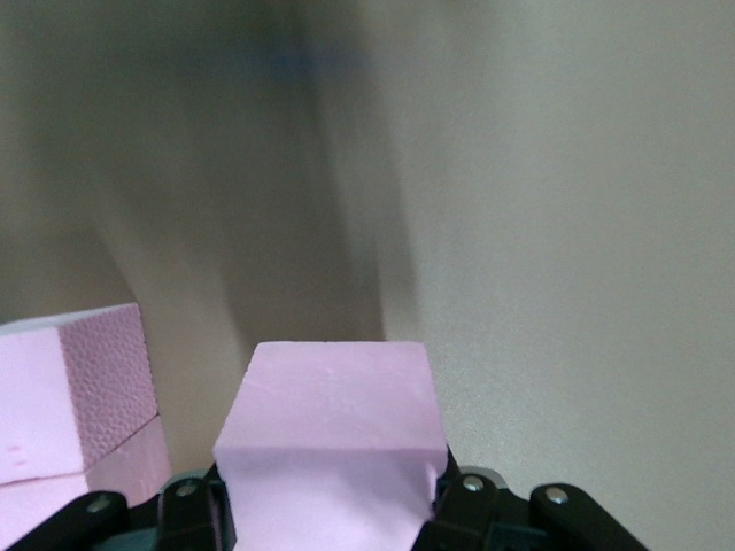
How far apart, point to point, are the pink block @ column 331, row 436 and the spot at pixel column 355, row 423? About 9 mm, straight-line.
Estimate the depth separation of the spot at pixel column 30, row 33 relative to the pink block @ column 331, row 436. Just about 101 mm.
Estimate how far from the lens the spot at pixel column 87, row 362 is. Around 185 mm.
